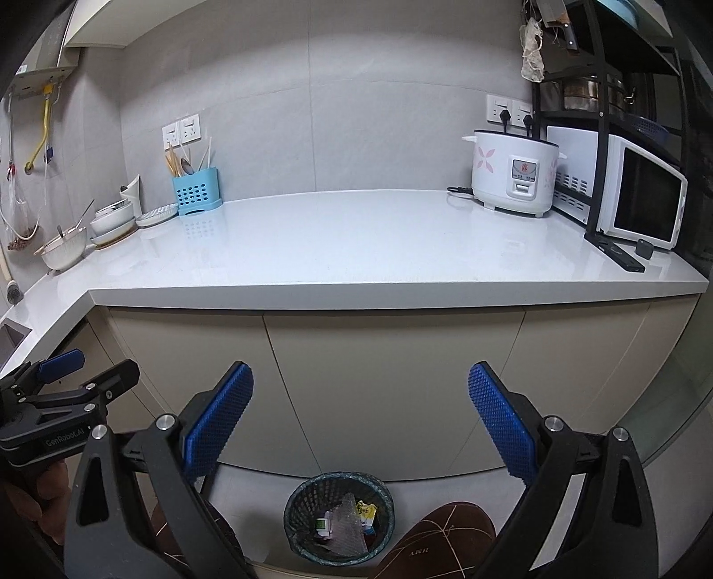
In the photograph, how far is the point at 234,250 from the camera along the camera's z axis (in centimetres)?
42.9

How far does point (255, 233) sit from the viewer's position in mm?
496

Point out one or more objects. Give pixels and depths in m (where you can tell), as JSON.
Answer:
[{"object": "microwave", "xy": [637, 201]}, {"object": "yellow packet", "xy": [366, 512], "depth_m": 0.600}, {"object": "rice cooker", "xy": [513, 174], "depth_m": 0.513}, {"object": "blue utensil holder", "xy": [195, 194], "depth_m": 0.709}, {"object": "black rack", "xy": [602, 112]}, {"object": "white countertop", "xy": [357, 241], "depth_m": 0.432}]

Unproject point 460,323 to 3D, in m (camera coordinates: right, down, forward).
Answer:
(0.138, 0.045, 0.370)

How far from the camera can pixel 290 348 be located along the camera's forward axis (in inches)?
16.03

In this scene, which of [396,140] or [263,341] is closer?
[263,341]

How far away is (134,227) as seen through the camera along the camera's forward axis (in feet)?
2.197

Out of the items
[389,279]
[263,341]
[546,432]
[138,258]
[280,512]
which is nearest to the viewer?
[546,432]

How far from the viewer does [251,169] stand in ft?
2.459

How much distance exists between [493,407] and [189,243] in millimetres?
589

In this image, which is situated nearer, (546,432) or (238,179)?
(546,432)

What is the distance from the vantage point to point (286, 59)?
0.566 meters

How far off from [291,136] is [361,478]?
98.0 centimetres

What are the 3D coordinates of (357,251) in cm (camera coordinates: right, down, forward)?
(-0.8, -5.7, 39.8)

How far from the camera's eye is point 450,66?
1.853ft

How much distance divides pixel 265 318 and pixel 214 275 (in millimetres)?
98

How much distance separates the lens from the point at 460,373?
427mm

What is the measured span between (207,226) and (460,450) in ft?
2.817
